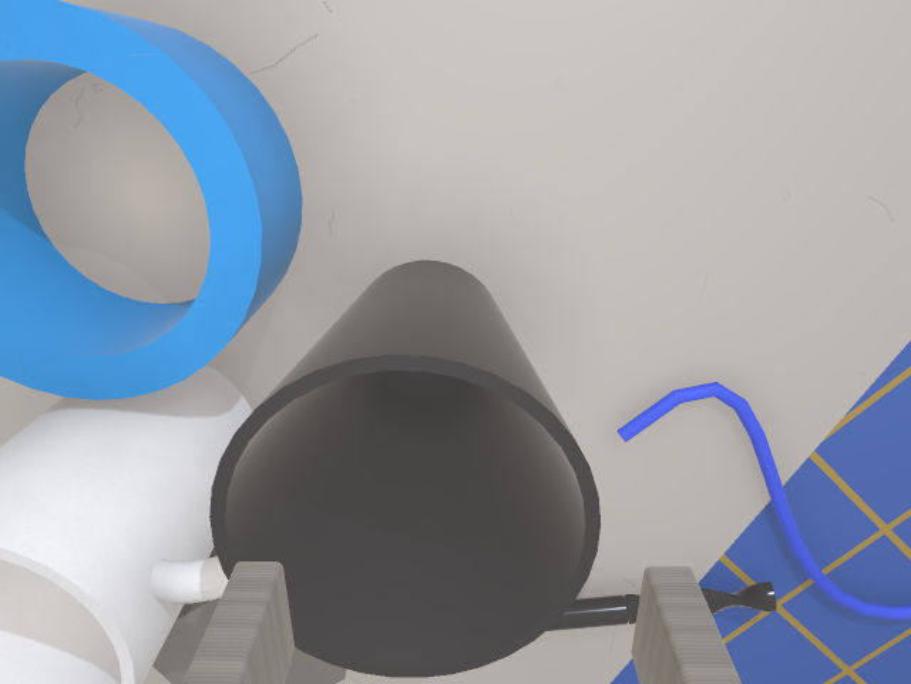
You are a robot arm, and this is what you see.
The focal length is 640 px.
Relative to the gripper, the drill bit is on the right.
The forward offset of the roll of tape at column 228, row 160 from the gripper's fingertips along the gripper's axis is nine centimetres.
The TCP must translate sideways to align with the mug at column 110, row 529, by eight centimetres to the left.
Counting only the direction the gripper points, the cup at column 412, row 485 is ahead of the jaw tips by eight centimetres.
